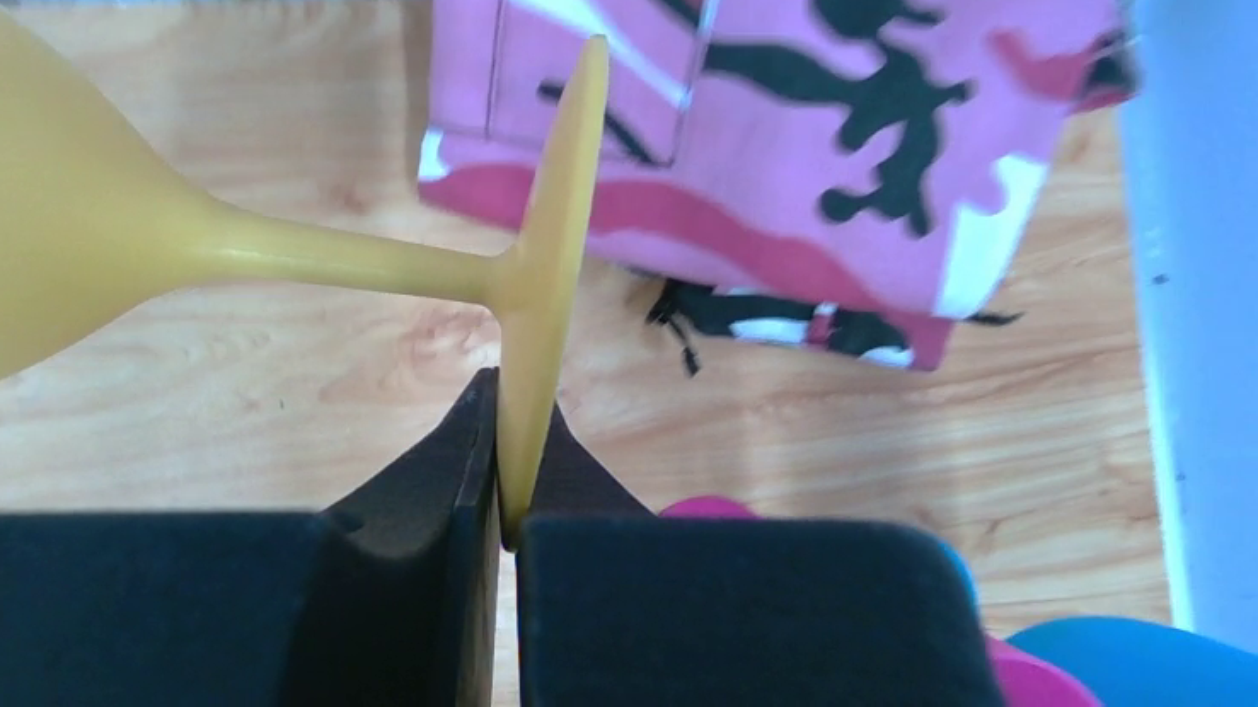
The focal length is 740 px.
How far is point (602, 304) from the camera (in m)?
0.329
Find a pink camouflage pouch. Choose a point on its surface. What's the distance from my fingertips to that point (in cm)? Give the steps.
Where the fingertips would meet: at (512, 390), depth ≈ 14.9 cm
Pink camouflage pouch: at (863, 34), depth ≈ 26.4 cm
Forward = object depth - fingertip depth = 26.4 - 14.9 = 11.5 cm
Right of the fingertips ≈ 12.2 cm
Down from the fingertips ≈ -11.3 cm
Total distance = √(forward² + right² + down²) = √(11.5² + 12.2² + (-11.3)²) = 20.2 cm
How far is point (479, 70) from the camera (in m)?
0.270
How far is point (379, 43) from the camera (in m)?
0.314
